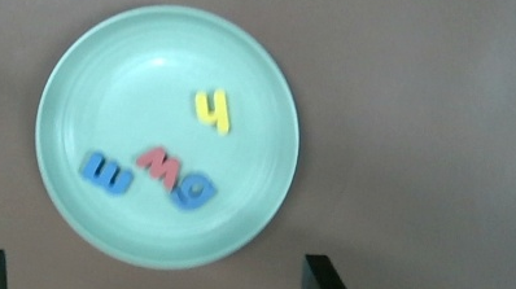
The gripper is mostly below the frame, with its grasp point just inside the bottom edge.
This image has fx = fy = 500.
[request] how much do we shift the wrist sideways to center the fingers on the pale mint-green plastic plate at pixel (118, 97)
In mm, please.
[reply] I'd say 44 millimetres to the left.
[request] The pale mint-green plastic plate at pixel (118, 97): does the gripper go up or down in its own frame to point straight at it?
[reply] The gripper should go up.
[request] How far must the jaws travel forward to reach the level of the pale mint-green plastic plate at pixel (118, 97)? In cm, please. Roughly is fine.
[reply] 24 centimetres or so.
